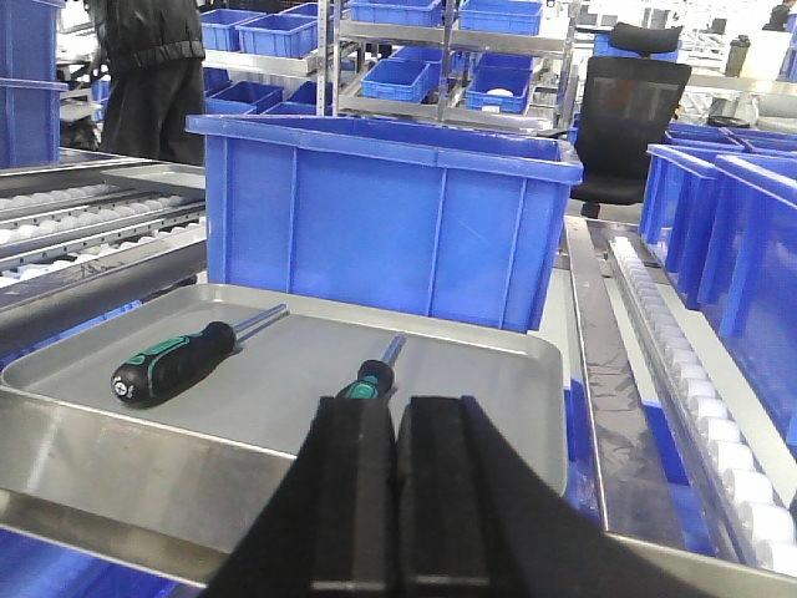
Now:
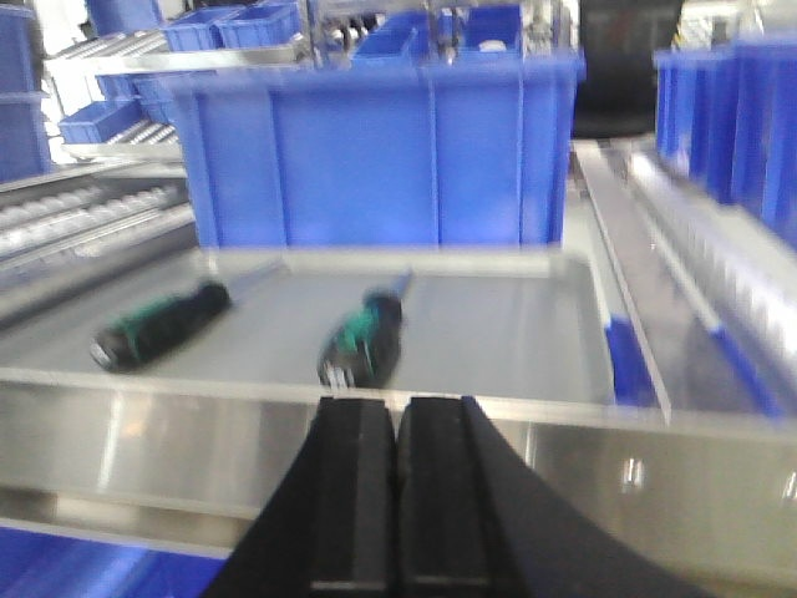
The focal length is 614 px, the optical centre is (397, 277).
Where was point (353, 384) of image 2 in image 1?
hidden
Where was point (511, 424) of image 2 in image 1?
hidden
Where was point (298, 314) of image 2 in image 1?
[296, 363]
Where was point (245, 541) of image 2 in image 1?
on the gripper
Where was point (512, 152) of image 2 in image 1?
[508, 240]
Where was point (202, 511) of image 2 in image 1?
[193, 542]
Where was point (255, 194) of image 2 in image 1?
[268, 237]
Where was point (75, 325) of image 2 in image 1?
[90, 344]
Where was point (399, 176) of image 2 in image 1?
[403, 243]
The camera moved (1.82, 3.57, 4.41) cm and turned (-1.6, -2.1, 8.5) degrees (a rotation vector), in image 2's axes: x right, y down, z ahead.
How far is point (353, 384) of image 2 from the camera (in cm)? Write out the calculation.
Match in image 1: hidden, so can't triangulate
Depth ≈ 28.4 cm
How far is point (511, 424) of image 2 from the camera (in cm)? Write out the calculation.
Match in image 1: hidden, so can't triangulate
Depth ≈ 23.8 cm
